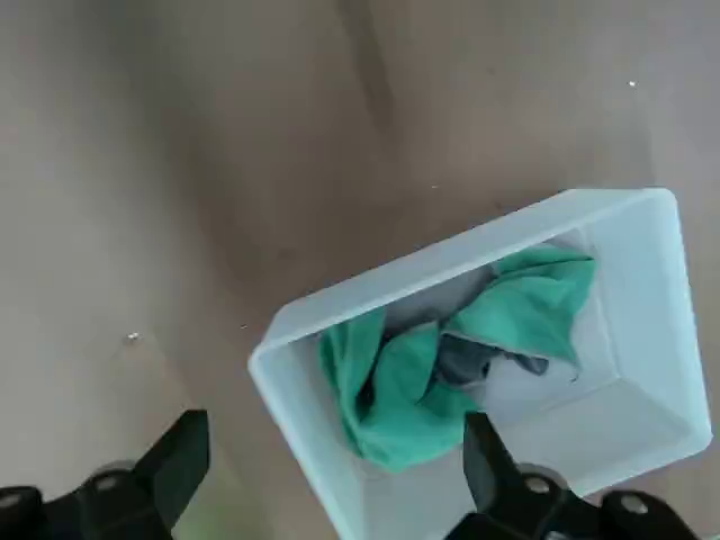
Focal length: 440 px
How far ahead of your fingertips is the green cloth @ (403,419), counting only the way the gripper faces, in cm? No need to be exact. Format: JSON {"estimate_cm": 21}
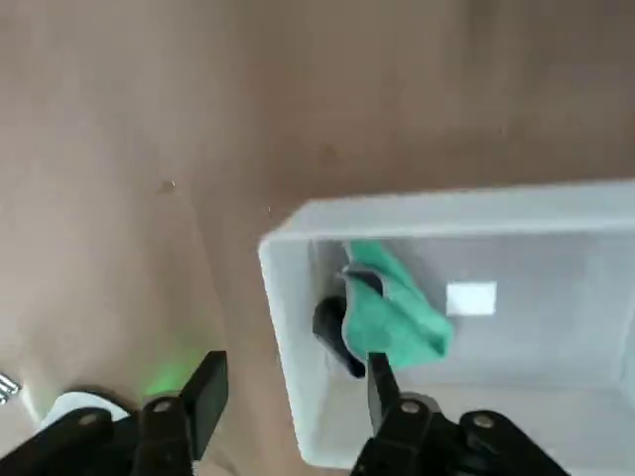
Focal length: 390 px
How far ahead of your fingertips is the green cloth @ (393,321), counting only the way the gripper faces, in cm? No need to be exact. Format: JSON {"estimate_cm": 19}
